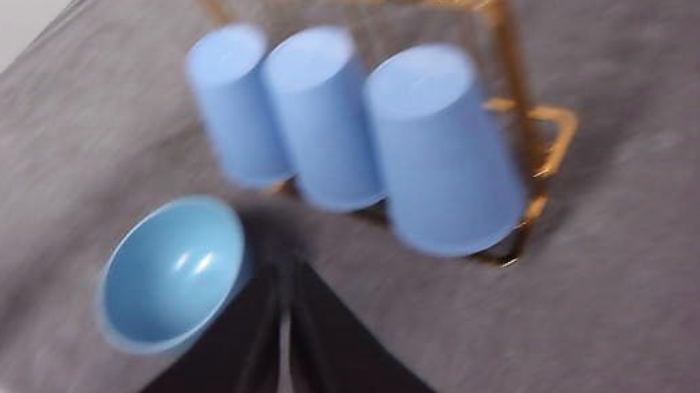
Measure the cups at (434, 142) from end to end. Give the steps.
Physical span ≈ 12.3 cm
Opposite edges: (401, 53), (475, 251)
Span in pixels = √((475 - 401)² + (251 - 53)²) = 211 px
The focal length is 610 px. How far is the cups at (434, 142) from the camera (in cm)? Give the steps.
Distance from the camera = focal length · physical span / span in pixels = 610 · 12.3 / 211 = 35.6 cm
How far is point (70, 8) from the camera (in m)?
0.930
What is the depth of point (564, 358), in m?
0.344
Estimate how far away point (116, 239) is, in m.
0.565
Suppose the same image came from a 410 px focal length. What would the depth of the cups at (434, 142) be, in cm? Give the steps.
Distance from the camera = focal length · physical span / span in pixels = 410 · 12.3 / 211 = 23.9 cm
